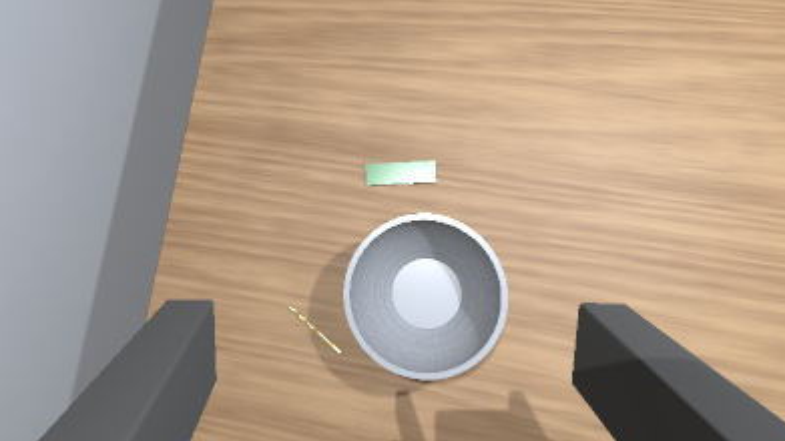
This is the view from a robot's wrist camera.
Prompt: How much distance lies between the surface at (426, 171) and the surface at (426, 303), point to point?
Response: ~4.5 inches

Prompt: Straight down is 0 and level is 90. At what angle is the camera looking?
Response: ~8 deg

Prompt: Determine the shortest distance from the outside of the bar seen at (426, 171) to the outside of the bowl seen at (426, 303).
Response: ~2.1 inches

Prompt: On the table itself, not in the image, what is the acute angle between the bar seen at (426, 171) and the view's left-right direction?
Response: ~2 deg

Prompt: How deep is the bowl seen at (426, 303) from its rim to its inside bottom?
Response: ~2.3 inches

